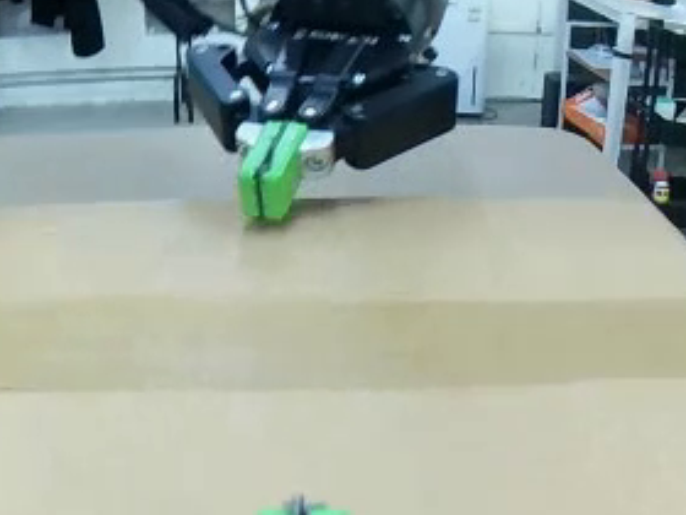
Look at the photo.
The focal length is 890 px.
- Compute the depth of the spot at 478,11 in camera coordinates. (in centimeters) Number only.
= 363.4
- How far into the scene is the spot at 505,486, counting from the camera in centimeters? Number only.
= 20.4
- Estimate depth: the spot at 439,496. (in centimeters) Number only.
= 20.1
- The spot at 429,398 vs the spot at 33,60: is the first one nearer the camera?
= yes
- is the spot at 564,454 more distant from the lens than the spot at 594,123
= no
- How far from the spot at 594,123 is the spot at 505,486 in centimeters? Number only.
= 285.8
